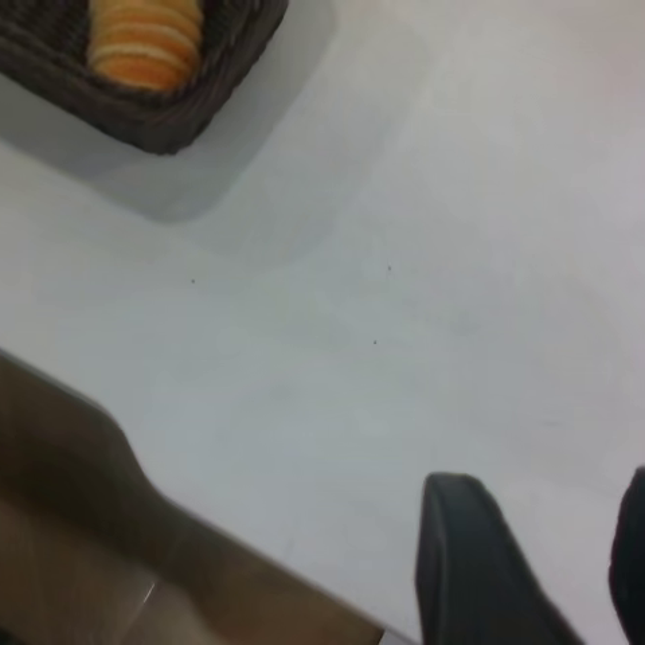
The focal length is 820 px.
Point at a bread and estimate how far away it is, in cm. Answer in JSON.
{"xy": [144, 40], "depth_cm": 43.6}
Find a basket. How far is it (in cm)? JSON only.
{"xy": [34, 40], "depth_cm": 38.6}
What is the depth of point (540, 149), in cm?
48.5
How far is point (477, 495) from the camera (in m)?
0.115
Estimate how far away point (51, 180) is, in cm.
47.4
